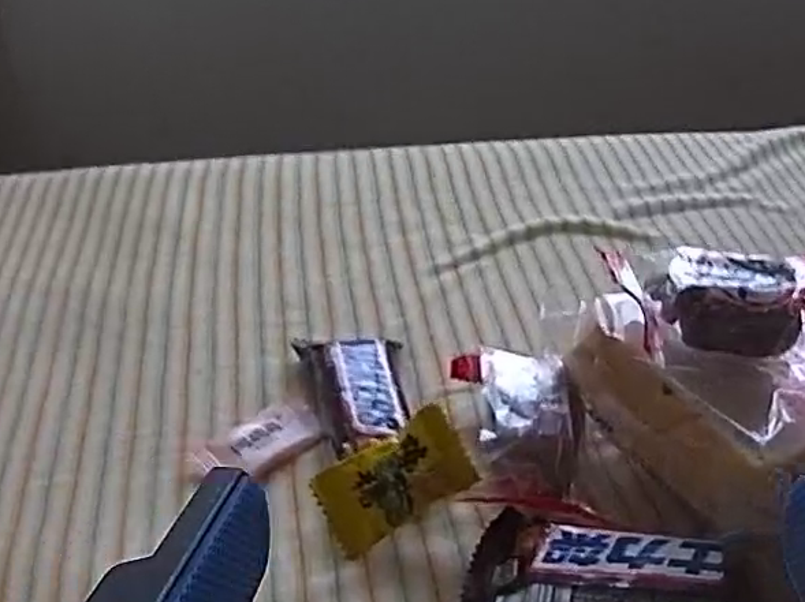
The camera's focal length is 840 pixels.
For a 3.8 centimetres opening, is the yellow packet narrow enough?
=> Yes.
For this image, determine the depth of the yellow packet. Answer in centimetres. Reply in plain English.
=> By my estimate, the yellow packet is 23.8 centimetres from the camera.
